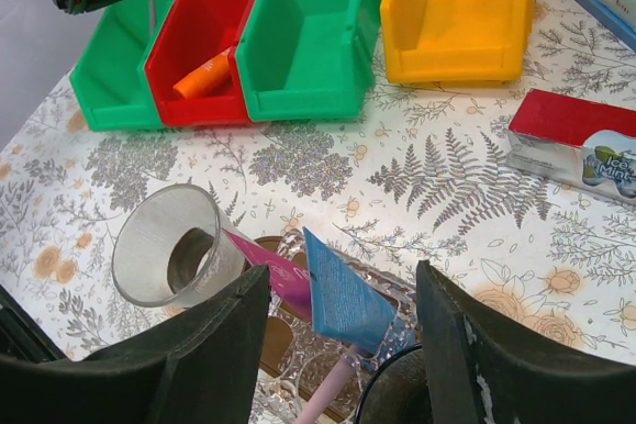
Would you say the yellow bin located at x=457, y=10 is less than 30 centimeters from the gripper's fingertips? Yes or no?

No

